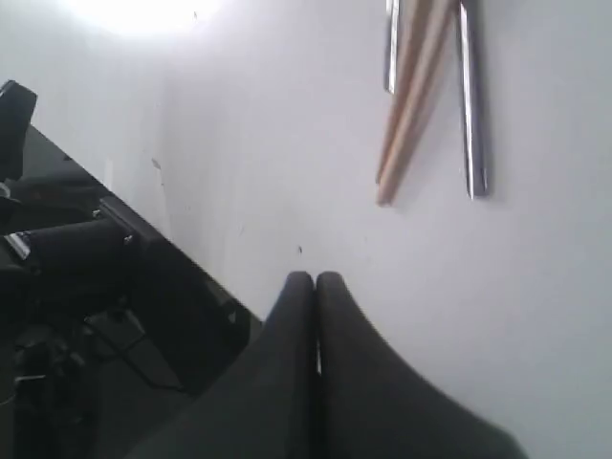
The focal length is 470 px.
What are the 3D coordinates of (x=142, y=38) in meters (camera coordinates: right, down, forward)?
(-0.164, -0.171, 0.479)

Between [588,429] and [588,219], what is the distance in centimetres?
10.2

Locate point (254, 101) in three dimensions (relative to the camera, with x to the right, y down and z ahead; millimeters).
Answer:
(-40, -84, 374)

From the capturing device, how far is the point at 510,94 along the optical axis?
0.803ft

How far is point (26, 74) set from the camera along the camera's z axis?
0.71 m

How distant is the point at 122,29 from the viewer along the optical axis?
50.5cm

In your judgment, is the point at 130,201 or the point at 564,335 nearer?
the point at 564,335

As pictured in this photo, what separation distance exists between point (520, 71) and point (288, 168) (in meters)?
0.17

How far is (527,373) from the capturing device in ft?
0.81

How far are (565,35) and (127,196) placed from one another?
43.6 cm

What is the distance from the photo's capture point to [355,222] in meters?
0.31

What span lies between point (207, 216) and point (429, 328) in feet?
0.74

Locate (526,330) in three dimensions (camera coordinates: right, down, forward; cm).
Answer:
(11.4, 6.3, 24.6)

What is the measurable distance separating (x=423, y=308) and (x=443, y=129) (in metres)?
0.11

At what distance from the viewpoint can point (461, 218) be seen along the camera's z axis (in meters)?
0.27

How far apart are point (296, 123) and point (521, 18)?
0.16 meters

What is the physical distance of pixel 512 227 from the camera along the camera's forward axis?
0.817ft

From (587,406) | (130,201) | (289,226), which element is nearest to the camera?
(587,406)

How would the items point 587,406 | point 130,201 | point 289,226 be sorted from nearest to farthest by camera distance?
point 587,406
point 289,226
point 130,201

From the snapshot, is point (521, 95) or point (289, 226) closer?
point (521, 95)

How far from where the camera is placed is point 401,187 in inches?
11.38

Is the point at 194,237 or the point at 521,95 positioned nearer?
the point at 521,95

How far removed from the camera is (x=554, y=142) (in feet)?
0.77
